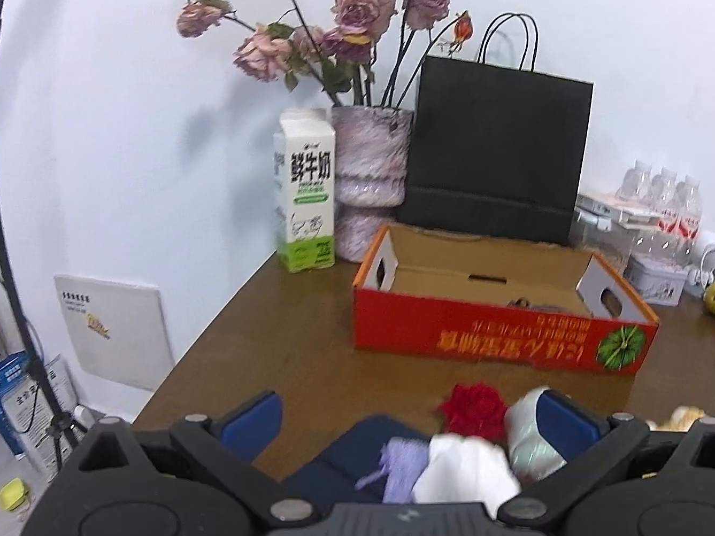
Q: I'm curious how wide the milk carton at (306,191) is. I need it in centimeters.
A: approximately 8.0 centimeters
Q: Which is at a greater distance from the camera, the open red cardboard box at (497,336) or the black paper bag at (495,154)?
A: the black paper bag
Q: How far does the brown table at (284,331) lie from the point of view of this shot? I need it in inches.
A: approximately 16.9 inches
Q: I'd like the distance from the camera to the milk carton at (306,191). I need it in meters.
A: approximately 0.527 meters
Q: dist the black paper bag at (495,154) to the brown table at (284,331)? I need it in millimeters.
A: approximately 377 millimeters
